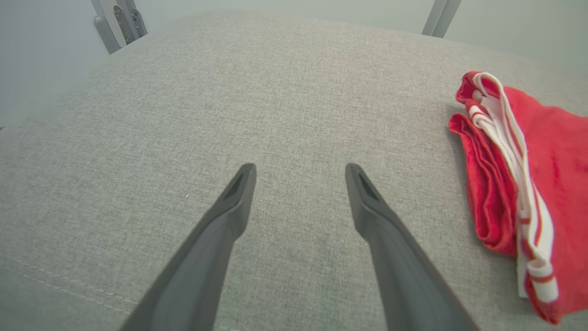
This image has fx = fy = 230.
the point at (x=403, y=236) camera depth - 7 cm.
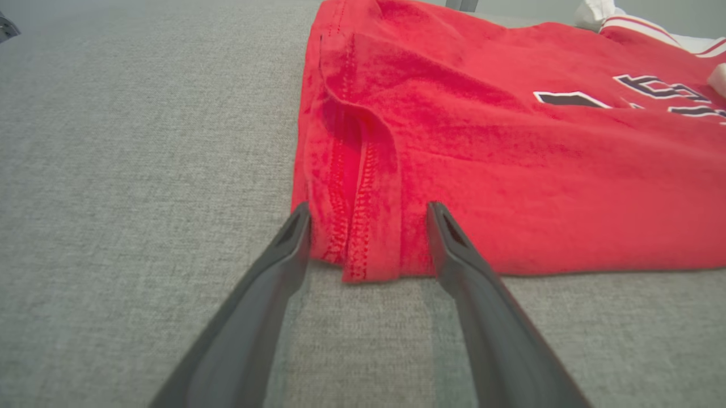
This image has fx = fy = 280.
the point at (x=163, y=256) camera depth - 10 cm.
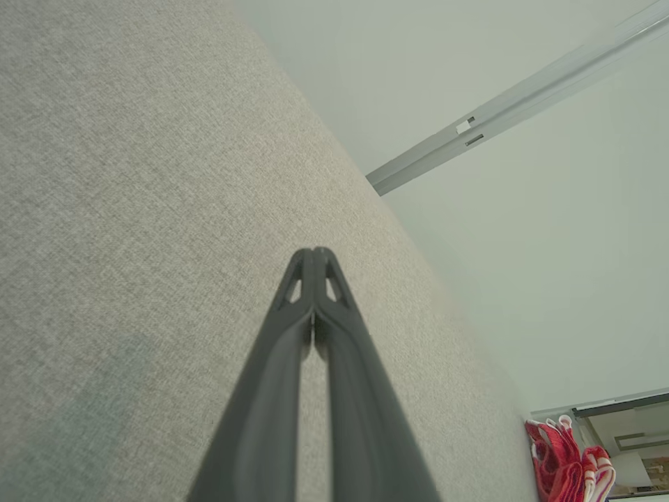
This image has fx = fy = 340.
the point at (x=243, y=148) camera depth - 23 cm.
